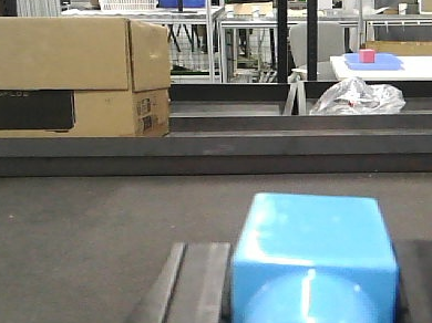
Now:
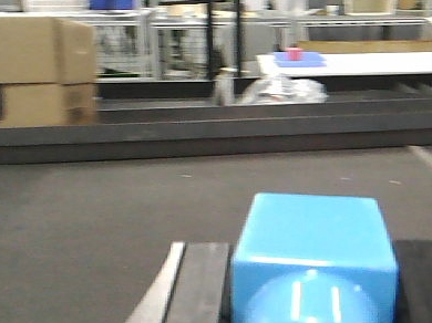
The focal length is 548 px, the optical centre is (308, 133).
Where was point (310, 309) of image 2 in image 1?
moved
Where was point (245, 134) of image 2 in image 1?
[330, 151]
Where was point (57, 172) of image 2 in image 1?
[128, 187]
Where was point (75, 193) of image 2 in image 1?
[147, 213]
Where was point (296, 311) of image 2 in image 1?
moved
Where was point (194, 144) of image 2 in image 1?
[273, 160]
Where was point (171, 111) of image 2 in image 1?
[245, 119]
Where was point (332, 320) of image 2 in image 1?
moved
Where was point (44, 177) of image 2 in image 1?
[115, 193]
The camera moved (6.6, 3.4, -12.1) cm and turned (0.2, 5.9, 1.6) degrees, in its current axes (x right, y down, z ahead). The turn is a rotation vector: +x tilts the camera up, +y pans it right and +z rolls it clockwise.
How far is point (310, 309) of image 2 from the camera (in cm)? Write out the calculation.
Match in image 1: it moved, so can't triangulate
Depth ≈ 8.9 cm
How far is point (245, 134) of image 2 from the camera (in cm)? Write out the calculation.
Match in image 1: (330, 151)
Lens distortion: small
Corrected for the turn = (330, 151) rotated by (-0.2, -5.9, -1.6) degrees = (274, 153)
Shift in x = 274 - 245 = 29 px
Pixels from centre = 274 - 308 = -34 px
Depth = (focal length · move right - pixels from centre · move ahead) / shift = (548 · 6.6 - (-34) · (-12.1)) / 29 = (3616.8 - 411.4) / 29 = 3205.4 / 29 = 110.5 cm
